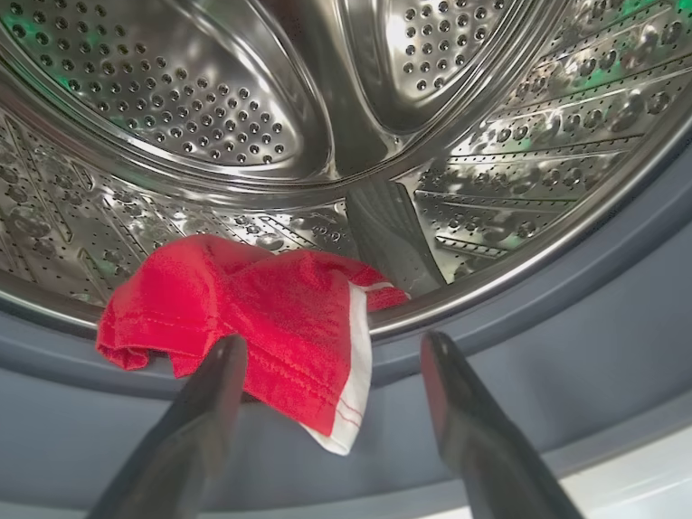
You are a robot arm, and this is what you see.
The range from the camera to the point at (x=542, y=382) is 7.3 inches.
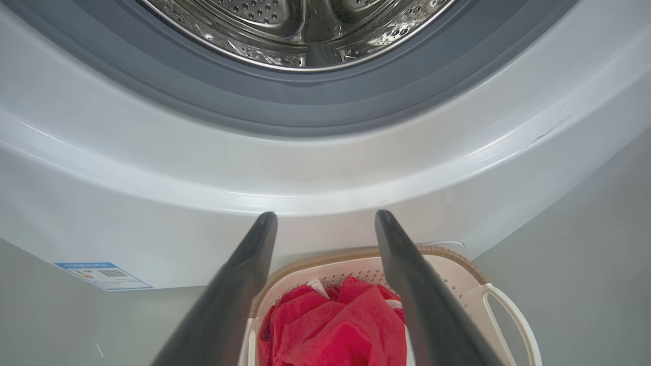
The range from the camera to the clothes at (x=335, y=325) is 9.1 inches.
